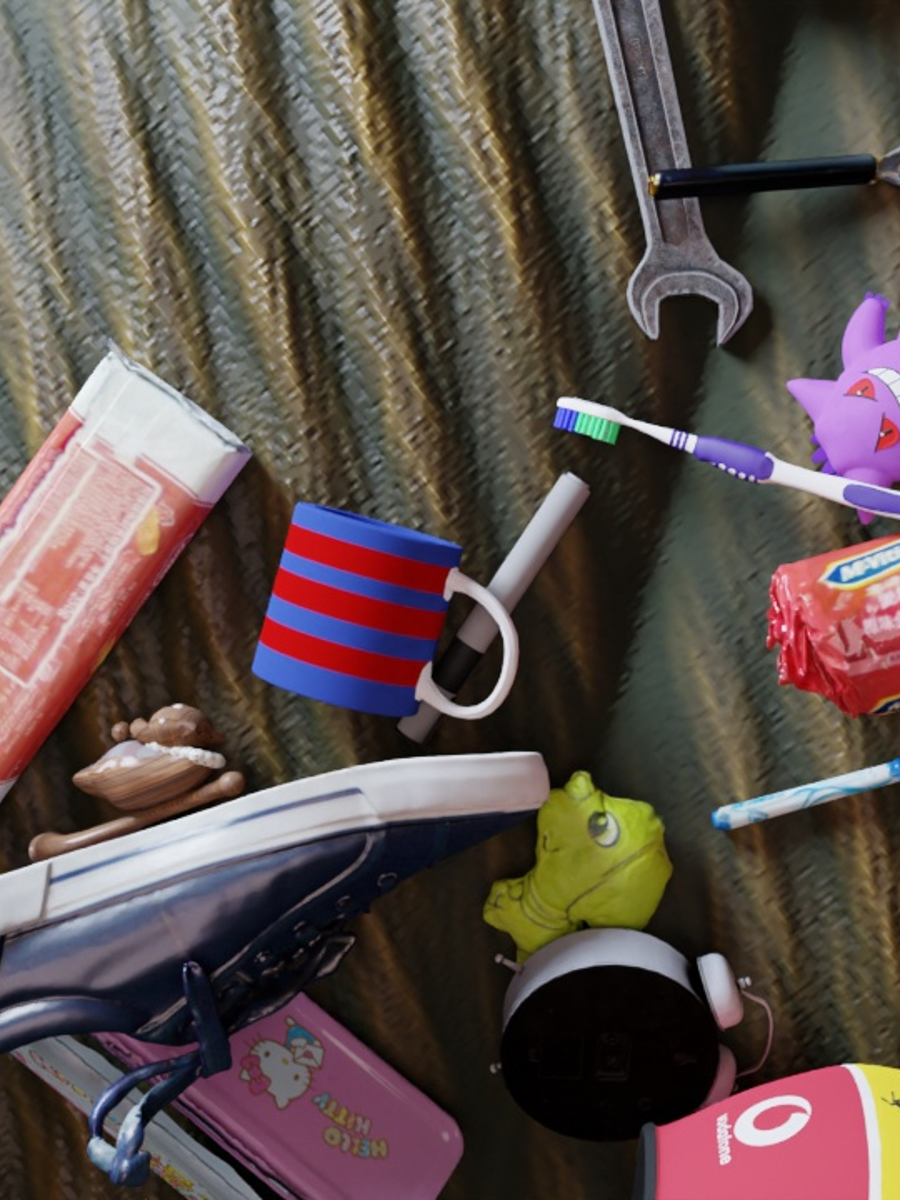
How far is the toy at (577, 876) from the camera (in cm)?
68.5
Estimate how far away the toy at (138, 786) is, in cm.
69.5
